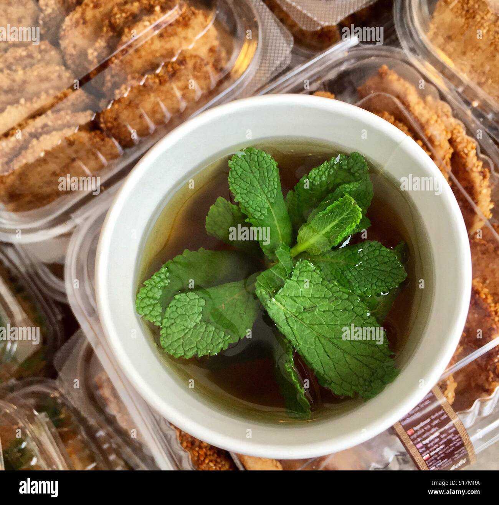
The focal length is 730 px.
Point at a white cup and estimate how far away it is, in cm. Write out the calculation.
Location: (234, 137)
Opposite edges: (100, 243), (468, 299)
Apparent size = √((468 - 100)² + (299 - 243)²) = 372 px
True size ≈ 9.3 cm
Distance = focal length · true size / apparent size = 730 · 9.3 / 372 = 18.3 cm
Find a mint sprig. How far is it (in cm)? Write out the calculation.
Location: (287, 278)
Opposite edges: (160, 269), (399, 288)
Apparent size = √((399 - 160)² + (288 - 269)²) = 240 px
True size ≈ 6.3 cm
Distance = focal length · true size / apparent size = 730 · 6.3 / 240 = 19.2 cm
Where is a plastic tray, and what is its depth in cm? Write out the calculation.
Location: (95, 335)
Opposite edges: (72, 235), (177, 468)
Apparent size = √((177 - 72)² + (468 - 235)²) = 256 px
True size ≈ 8.7 cm
Distance = focal length · true size / apparent size = 730 · 8.7 / 256 = 24.8 cm
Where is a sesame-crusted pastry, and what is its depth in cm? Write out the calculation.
Location: (465, 168)
Opposite edges: (443, 101), (483, 224)
Apparent size = √((483 - 443)² + (224 - 101)²) = 129 px
True size ≈ 4.3 cm
Distance = focal length · true size / apparent size = 730 · 4.3 / 129 = 24.3 cm
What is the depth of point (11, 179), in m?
0.245
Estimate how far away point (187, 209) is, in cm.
21.0
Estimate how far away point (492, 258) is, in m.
0.236
